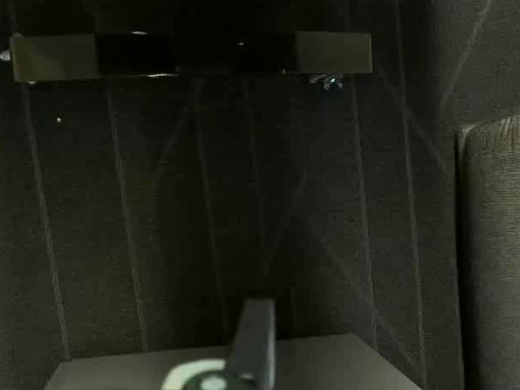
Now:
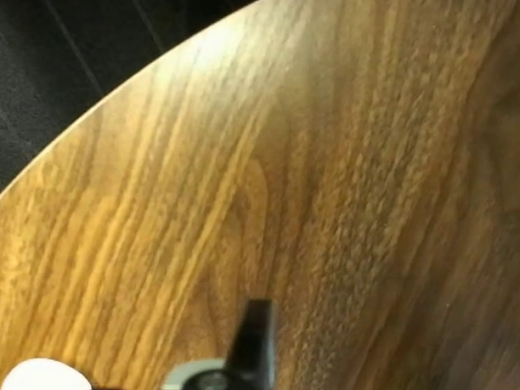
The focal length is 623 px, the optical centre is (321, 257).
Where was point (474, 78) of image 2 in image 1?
out of view
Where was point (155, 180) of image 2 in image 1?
out of view
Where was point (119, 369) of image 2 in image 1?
out of view
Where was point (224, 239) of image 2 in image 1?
out of view
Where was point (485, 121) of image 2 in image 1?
out of view
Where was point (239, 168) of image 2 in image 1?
out of view
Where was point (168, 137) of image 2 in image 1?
out of view
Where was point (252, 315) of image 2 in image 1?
on the gripper
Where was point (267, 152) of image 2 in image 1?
out of view
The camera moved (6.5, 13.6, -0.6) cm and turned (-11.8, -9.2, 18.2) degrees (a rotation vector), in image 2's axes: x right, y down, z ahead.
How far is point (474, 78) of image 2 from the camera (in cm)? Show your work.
Same point in image 1: out of view, so can't triangulate
Depth ≈ 26.6 cm
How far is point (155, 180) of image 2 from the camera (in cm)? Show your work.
Same point in image 1: out of view, so can't triangulate
Depth ≈ 25.9 cm
